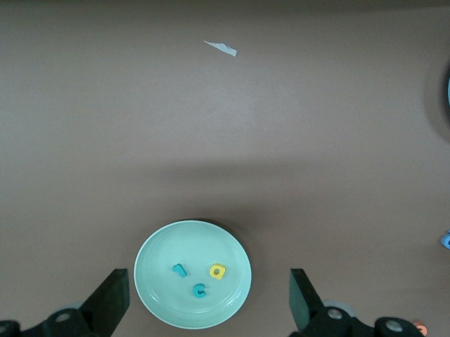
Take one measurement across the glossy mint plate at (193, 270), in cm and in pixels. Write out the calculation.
Real span ≈ 19.6 cm
Opposite edges: (134, 274), (250, 274)
Span in pixels = 250 − 134 = 116 px
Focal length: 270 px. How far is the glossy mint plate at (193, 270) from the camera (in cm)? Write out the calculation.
Depth = focal length × real span ÷ span in pixels = 270 × 19.6 ÷ 116 = 45.6 cm
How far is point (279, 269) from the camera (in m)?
0.482
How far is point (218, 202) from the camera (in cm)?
46.6
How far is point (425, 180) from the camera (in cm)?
46.0
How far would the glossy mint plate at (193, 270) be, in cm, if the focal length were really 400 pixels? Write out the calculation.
Depth = focal length × real span ÷ span in pixels = 400 × 19.6 ÷ 116 = 67.6 cm
